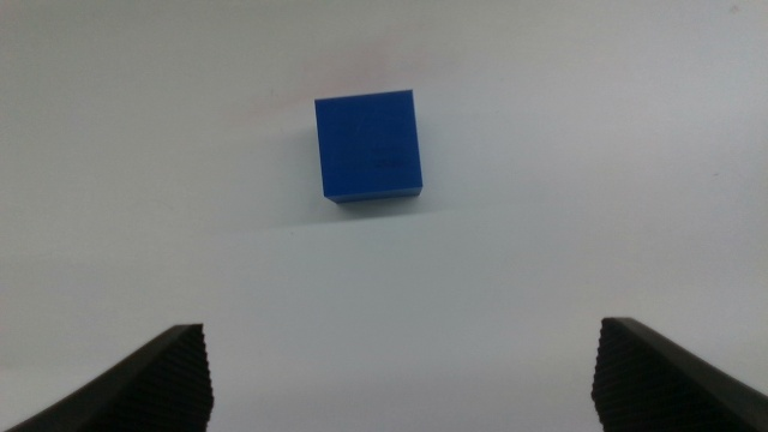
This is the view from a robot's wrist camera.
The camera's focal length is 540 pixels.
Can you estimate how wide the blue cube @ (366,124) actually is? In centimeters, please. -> Just about 4.7 centimeters.
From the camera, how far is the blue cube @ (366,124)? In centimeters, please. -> Depth: 26.5 centimeters.
